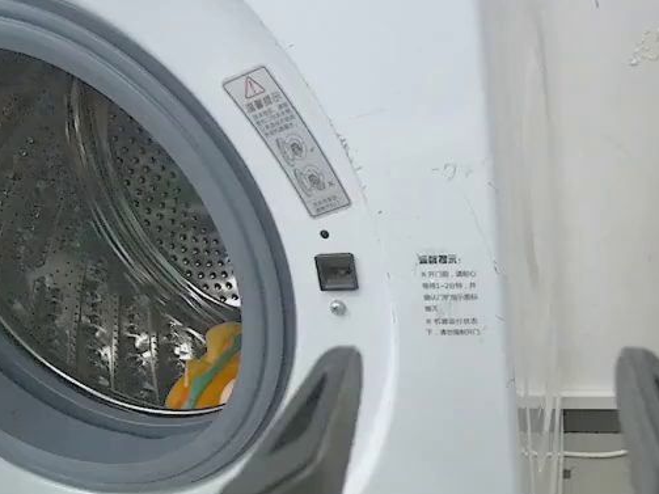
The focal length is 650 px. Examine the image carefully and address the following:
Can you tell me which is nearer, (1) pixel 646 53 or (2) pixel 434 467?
(2) pixel 434 467

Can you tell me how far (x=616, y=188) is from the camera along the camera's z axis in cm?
77.8

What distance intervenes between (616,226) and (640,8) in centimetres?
25.8

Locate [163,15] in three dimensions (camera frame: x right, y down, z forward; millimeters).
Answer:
(-79, -114, 359)

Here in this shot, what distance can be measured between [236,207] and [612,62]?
56.4cm

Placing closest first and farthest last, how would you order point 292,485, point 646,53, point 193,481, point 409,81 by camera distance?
point 292,485 → point 409,81 → point 193,481 → point 646,53

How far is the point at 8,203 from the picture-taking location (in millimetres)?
594

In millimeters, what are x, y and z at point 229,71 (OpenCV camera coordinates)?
(-48, -88, 355)

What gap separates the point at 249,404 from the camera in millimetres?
421

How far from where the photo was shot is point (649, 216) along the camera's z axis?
2.531ft

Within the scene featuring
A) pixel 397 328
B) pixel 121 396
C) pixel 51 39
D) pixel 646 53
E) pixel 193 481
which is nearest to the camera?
pixel 397 328

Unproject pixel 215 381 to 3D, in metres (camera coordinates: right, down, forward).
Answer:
(-0.104, 0.125, 0.618)

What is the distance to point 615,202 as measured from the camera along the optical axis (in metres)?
0.784

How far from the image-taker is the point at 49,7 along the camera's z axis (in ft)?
1.264

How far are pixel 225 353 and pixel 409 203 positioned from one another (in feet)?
1.231

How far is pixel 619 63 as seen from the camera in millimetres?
737

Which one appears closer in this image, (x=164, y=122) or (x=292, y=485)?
(x=292, y=485)

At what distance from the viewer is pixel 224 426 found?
0.434m

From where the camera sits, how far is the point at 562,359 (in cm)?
87.9

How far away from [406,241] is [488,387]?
0.092 metres

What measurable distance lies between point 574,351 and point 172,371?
0.542 metres

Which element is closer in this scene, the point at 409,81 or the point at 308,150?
the point at 409,81

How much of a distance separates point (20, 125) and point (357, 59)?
372 mm
